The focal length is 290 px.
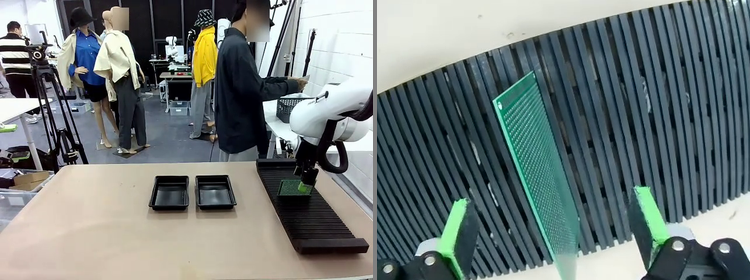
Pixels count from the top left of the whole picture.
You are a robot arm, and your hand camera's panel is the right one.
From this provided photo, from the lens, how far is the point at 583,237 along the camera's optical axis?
0.736 feet

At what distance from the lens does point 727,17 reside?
0.582 ft

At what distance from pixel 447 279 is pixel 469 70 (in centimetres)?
13.5

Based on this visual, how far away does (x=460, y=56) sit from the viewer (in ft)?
0.63

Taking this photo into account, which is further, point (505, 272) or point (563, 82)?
point (505, 272)

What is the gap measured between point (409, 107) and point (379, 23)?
7.4cm

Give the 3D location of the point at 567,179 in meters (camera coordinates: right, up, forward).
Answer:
(0.003, -0.028, 0.206)

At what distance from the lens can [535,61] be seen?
177 millimetres

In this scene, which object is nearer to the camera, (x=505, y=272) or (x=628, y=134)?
(x=628, y=134)

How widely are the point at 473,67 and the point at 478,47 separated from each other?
0.03m

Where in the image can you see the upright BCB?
[531, 153]

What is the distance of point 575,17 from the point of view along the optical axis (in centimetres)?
19.0

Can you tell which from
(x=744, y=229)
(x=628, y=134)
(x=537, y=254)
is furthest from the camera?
(x=744, y=229)

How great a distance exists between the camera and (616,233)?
0.741 feet

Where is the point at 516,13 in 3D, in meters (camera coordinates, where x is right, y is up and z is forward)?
(-0.033, 0.088, 0.186)

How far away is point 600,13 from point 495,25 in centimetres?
7.5

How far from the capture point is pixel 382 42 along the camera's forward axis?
0.18 meters

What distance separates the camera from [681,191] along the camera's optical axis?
0.727 feet
